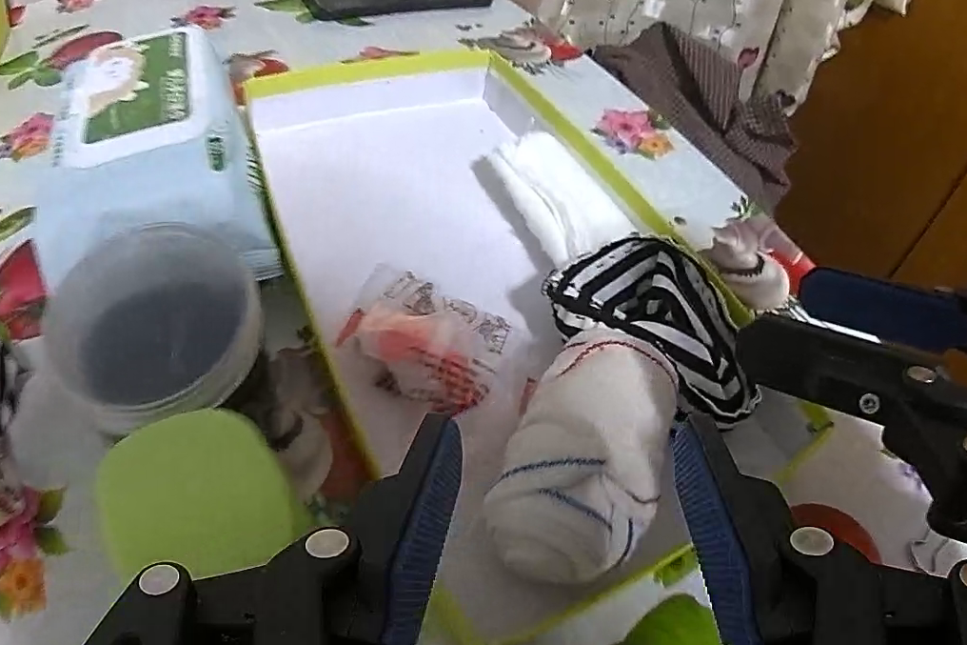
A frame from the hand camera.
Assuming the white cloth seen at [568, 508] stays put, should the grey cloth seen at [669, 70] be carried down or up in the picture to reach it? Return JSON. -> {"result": "down"}
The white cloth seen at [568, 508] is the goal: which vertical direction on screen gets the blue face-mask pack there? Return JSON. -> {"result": "down"}
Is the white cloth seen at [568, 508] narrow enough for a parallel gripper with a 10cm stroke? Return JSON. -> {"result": true}
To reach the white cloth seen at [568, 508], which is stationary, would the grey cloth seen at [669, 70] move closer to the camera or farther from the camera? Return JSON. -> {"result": "closer"}
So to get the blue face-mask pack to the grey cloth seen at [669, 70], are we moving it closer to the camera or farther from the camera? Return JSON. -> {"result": "farther"}
